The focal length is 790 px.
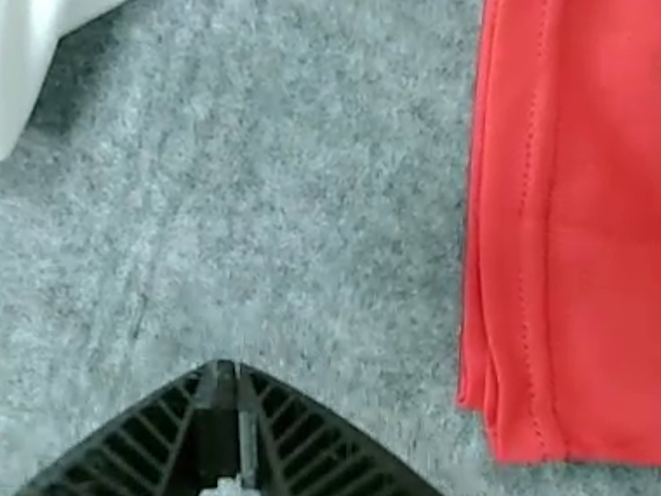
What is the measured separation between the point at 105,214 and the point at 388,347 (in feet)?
0.27

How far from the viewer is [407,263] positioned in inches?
8.02

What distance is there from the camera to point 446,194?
0.663 ft

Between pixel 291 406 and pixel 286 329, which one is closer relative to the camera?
pixel 291 406

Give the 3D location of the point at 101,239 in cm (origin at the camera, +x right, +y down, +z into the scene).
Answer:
(-6.0, -0.2, 20.2)

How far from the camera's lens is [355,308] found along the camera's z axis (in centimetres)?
20.5

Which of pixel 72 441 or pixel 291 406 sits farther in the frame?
pixel 72 441

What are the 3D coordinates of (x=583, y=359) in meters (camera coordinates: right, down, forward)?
(0.063, 0.028, 0.204)

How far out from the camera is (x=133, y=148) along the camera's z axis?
201 mm

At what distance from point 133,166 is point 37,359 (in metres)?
0.06

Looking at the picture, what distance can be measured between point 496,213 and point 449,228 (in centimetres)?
1.2

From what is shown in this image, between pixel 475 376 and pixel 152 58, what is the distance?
115 mm

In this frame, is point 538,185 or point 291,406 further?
point 538,185

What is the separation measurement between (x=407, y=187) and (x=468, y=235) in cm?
2.0

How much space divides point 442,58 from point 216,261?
76 mm

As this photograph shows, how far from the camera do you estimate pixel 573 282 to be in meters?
0.20

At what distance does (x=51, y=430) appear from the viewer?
0.21m

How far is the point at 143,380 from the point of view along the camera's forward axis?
0.21 metres

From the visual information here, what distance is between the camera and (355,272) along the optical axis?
204 millimetres

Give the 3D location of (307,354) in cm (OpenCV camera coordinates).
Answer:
(-0.6, 2.8, 20.6)

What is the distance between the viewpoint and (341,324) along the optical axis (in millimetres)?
205
